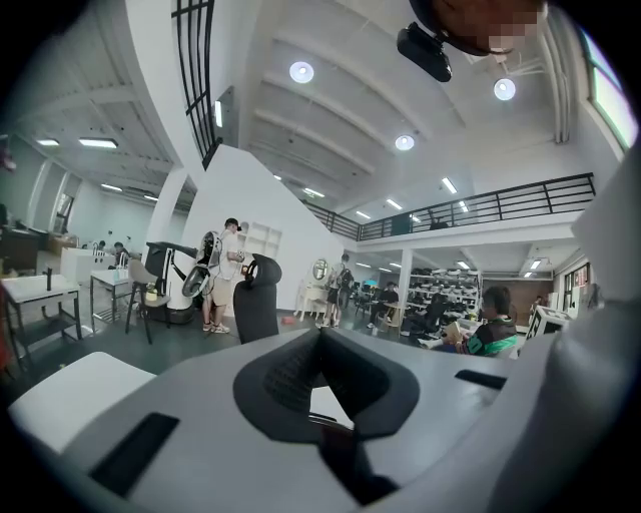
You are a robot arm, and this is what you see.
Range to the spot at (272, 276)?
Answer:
0.83m
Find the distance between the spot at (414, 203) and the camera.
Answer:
6.58m
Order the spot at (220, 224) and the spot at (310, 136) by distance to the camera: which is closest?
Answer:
the spot at (220, 224)
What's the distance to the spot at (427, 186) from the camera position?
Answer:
5.27m
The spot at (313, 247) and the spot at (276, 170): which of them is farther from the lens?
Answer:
the spot at (276, 170)
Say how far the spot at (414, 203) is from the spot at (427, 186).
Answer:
1.38m
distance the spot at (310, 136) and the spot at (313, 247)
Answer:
4.35m
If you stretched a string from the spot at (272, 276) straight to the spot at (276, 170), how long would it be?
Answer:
7.95m
